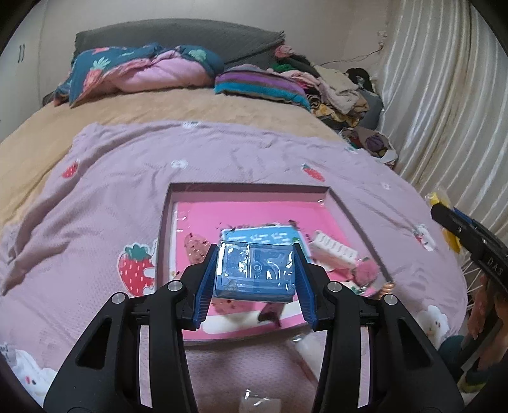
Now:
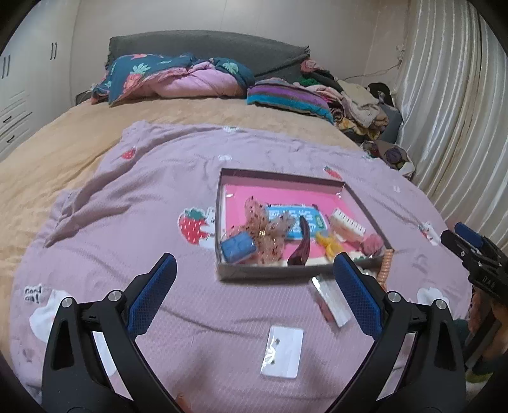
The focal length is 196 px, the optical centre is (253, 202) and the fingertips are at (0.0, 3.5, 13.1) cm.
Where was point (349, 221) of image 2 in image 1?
[336, 247]
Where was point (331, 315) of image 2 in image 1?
[314, 376]
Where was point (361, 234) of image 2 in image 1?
[352, 261]
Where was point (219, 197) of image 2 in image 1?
[165, 225]
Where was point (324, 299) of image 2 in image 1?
[306, 361]
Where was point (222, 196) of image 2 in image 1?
[172, 221]
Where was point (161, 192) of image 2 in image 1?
[100, 222]
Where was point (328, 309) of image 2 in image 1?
[311, 372]
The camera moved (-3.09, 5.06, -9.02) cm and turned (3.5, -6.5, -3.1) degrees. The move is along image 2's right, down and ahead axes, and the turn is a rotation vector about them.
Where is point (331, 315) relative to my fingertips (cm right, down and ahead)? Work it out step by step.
In image 1: (314, 376)
Lens distortion: too large to triangulate
Depth by eye ≈ 20.7 cm
Right of the camera ≈ 10.1 cm
Down from the camera ≈ 14.5 cm
From the fingertips = (right, down, depth) − fingertips = (10.1, 14.5, 20.7) − (0.0, 3.5, 13.1) = (10.1, 11.0, 7.6) cm
Between the fingers? no
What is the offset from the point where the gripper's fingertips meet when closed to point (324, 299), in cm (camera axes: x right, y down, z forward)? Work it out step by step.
In image 1: (306, 361)
Lens distortion: too large to triangulate
Depth by eye ≈ 22.0 cm
Right of the camera ≈ 9.2 cm
Down from the camera ≈ 12.5 cm
From the fingertips = (right, down, depth) − fingertips = (9.2, 12.5, 22.0) − (0.0, 3.5, 13.1) = (9.2, 9.0, 8.9) cm
Between the fingers? no
